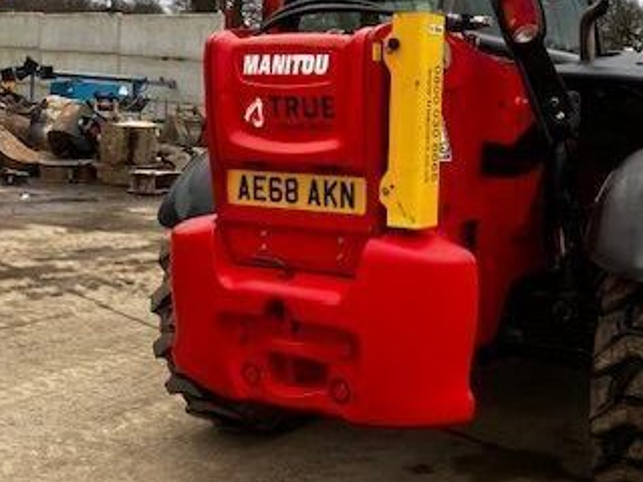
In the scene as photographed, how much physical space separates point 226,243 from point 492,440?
1662 millimetres

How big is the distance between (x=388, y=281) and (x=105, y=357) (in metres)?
3.02

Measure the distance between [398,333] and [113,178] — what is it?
11815 mm

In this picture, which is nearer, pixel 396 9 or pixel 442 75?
pixel 442 75

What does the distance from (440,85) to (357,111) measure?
255 millimetres

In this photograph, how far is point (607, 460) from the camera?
3204 millimetres

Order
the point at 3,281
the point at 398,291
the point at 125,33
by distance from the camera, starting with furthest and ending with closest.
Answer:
the point at 125,33, the point at 3,281, the point at 398,291

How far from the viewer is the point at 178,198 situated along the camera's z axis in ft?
13.4

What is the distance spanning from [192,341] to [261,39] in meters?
1.00

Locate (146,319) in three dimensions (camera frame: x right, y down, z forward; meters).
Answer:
(-1.10, 0.50, 6.43)

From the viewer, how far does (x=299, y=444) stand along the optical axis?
13.8 ft

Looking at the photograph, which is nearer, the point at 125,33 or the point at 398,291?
the point at 398,291

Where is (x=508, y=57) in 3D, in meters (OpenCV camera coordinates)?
(0.66, -0.65, 3.48)

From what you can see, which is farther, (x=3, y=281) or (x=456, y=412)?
(x=3, y=281)

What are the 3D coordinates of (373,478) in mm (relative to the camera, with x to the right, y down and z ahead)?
(205, 919, 3868)

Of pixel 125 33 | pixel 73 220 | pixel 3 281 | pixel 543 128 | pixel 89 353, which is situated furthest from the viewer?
pixel 125 33

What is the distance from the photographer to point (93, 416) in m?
4.60

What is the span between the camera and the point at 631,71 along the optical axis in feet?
12.1

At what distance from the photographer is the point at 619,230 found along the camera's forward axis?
124 inches

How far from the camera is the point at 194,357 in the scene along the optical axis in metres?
3.32

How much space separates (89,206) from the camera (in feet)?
39.3

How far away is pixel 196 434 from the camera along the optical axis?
14.3 feet

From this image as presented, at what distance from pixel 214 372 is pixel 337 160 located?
82 centimetres
